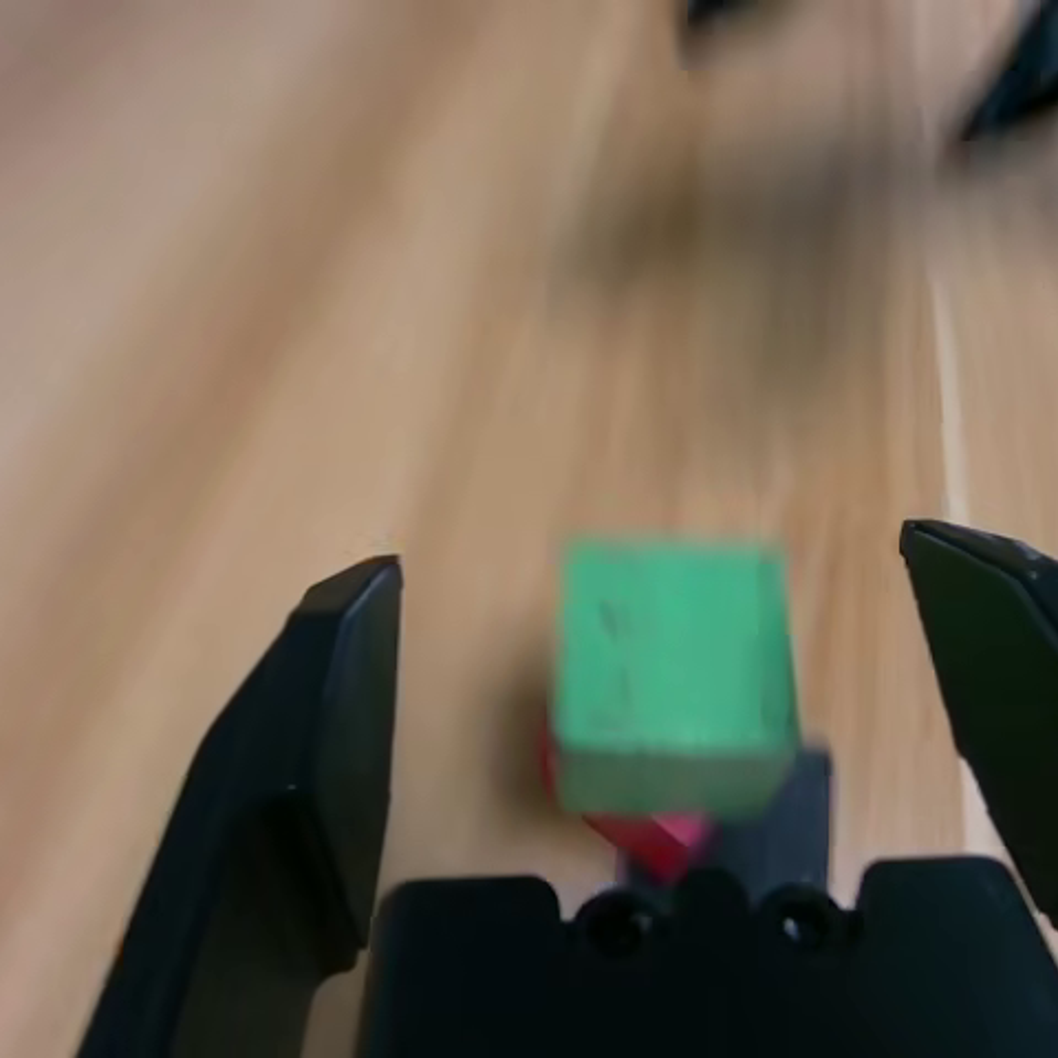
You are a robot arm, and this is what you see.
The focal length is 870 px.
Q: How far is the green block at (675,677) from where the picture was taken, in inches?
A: approximately 6.3 in
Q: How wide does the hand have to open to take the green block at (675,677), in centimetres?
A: approximately 4.3 cm
